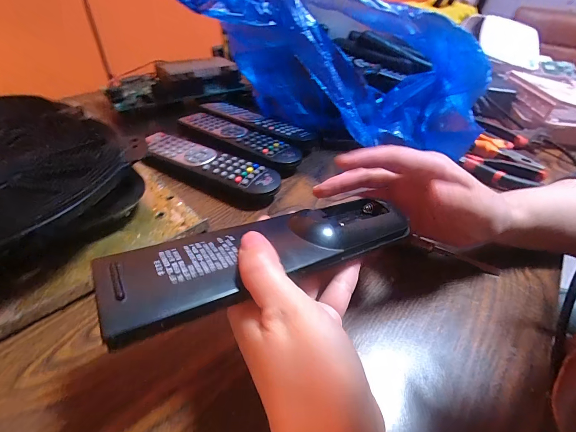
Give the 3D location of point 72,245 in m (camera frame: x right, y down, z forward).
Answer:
(-0.173, 0.024, 0.233)

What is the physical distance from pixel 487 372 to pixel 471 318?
0.039 metres

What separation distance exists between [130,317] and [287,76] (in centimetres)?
35.9

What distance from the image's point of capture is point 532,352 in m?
0.200

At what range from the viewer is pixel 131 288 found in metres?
0.119

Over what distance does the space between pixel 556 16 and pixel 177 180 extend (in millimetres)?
1345

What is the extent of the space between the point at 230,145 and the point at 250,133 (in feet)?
0.109

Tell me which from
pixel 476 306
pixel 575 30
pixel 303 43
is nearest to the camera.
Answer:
pixel 476 306

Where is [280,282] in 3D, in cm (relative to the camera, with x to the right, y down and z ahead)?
(-0.4, 2.9, 12.8)

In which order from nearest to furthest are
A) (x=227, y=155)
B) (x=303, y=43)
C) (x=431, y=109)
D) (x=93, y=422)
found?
(x=93, y=422), (x=303, y=43), (x=227, y=155), (x=431, y=109)

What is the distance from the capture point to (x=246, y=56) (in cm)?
37.9

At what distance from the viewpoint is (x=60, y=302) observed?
0.660 ft

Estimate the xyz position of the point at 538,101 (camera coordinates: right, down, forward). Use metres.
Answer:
(0.384, -0.176, 0.445)

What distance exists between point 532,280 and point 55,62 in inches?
27.06

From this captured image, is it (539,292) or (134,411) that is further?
(539,292)

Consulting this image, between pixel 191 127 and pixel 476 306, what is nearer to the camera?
pixel 476 306

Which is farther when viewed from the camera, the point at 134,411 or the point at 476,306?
the point at 476,306

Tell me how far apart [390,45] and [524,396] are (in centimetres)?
47.2

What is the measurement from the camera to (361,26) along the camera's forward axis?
0.454 meters

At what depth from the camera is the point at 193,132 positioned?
39.5 centimetres

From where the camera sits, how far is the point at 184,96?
459 mm

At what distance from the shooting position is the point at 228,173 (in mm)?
306

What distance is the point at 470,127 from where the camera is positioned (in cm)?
32.8
